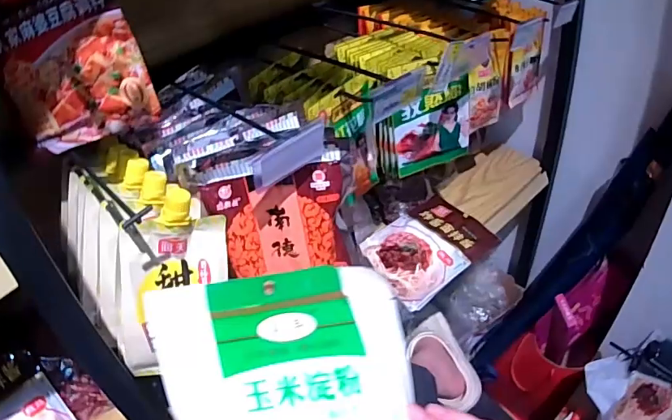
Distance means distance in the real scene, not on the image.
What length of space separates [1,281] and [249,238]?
0.27m

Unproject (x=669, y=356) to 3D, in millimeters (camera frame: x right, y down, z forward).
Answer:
(656, 263, 786)

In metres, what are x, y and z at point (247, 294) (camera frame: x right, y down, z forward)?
(-0.052, 0.050, 0.290)

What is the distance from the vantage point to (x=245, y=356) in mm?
256

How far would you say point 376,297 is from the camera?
1.014 feet

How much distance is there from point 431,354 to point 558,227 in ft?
1.78

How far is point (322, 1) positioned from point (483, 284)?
0.86m

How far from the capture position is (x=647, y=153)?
2.584 feet

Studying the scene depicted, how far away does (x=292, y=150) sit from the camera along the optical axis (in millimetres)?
446

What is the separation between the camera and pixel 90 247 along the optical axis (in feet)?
1.53

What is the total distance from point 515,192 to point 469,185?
0.10m

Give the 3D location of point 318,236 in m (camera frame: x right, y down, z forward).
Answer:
(-0.018, 0.028, 0.517)

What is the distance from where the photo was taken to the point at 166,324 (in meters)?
0.26

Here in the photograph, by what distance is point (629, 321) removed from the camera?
86.9cm

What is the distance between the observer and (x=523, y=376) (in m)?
1.07

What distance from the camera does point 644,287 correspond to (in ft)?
2.75
